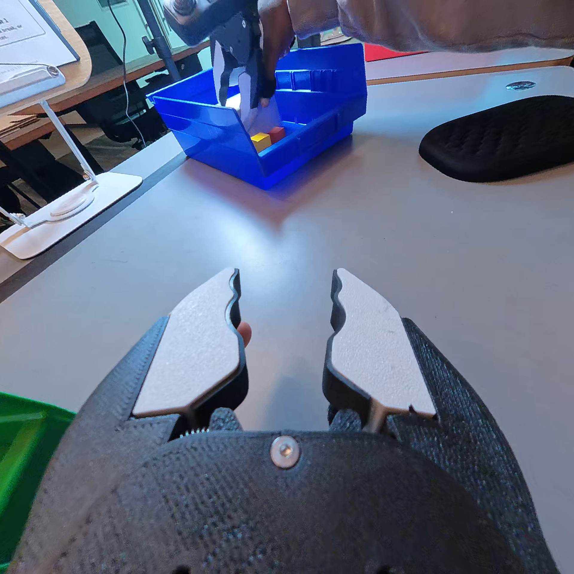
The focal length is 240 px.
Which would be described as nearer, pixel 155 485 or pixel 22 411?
pixel 155 485

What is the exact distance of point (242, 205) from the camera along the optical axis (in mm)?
325

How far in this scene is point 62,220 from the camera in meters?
0.405

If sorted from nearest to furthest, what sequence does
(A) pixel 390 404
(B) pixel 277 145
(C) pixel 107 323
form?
(A) pixel 390 404, (C) pixel 107 323, (B) pixel 277 145

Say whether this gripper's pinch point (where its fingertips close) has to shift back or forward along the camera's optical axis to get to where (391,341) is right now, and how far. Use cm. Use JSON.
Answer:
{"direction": "back", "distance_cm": 6.2}

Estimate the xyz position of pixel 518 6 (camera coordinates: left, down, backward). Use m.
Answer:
(-0.240, -0.291, -0.250)

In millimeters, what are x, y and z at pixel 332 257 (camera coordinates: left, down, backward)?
(-44, -29, -234)

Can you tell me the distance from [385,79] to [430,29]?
271mm

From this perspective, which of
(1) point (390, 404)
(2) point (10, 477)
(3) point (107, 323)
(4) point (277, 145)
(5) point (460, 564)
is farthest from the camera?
(4) point (277, 145)

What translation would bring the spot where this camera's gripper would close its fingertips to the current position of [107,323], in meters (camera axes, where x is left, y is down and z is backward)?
(0.179, 0.045, -0.096)

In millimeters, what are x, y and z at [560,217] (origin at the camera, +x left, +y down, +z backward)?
(-234, -60, -206)

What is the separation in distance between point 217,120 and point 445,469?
35.5 centimetres

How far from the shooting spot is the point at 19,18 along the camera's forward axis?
311 millimetres

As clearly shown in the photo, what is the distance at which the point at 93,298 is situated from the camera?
268 mm

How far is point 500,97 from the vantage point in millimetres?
359

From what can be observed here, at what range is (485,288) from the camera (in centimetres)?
18.1

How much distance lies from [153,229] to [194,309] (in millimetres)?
296

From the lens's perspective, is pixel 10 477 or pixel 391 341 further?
pixel 10 477

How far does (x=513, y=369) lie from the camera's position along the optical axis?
146 millimetres

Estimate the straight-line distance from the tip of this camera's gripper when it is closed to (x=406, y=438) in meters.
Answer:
0.103

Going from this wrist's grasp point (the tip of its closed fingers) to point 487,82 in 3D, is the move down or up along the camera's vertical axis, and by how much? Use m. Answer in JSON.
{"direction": "up", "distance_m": 0.331}

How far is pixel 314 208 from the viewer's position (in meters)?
0.288

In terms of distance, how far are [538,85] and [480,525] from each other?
0.578 meters

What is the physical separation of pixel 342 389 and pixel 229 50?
455mm

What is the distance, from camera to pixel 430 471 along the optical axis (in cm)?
4.7

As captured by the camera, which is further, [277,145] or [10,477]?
[277,145]

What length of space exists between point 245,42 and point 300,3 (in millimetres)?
78
